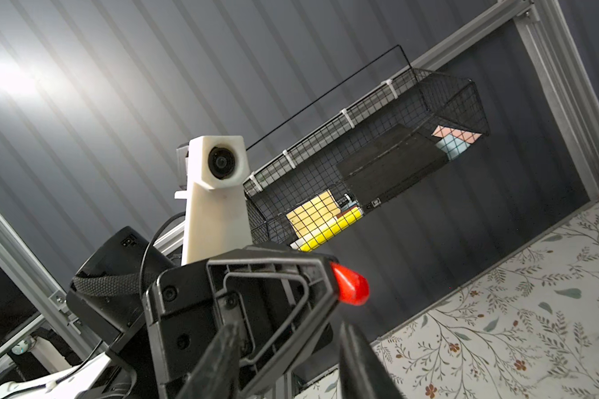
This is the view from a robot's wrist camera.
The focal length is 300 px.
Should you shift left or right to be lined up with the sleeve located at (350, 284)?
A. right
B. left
A. right

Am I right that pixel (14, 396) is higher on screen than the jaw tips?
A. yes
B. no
B. no

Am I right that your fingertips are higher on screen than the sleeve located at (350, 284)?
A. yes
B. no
B. no

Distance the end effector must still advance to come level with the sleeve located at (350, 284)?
1.8cm

